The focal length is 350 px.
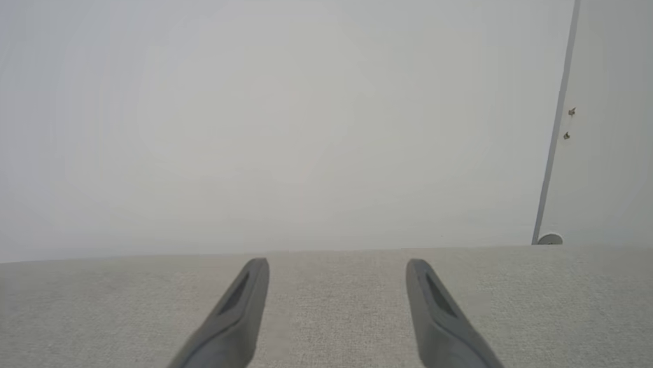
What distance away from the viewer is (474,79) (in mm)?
494

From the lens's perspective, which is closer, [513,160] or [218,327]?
[218,327]

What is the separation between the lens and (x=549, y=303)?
0.30m

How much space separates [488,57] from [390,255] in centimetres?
30.9

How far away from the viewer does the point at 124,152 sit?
0.57 metres

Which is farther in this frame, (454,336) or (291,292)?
(291,292)

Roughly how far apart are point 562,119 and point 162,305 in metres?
0.60

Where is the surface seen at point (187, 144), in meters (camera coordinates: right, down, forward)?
(-0.220, -0.062, 0.555)

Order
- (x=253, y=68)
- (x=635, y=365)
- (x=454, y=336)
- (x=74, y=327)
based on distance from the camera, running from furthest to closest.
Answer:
(x=253, y=68) > (x=74, y=327) > (x=635, y=365) > (x=454, y=336)

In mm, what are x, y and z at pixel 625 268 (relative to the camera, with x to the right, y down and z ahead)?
(315, 89, 345)

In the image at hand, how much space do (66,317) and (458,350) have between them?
16.26 inches

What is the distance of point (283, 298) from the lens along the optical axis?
339mm

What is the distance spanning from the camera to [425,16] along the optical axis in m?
0.47

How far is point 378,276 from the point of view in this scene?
35.9cm

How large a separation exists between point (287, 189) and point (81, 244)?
0.41 meters

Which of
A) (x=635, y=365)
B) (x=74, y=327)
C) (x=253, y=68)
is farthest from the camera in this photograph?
(x=253, y=68)

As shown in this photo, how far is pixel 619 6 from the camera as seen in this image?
462 millimetres

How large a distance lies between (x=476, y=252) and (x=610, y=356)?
0.17 meters

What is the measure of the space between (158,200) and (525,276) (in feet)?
1.83

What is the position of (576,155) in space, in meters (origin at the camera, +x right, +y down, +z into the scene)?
(0.395, -0.045, 0.538)

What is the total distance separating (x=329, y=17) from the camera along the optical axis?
480 millimetres

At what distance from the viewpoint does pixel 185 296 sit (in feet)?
1.18

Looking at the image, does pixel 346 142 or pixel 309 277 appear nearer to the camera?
pixel 309 277
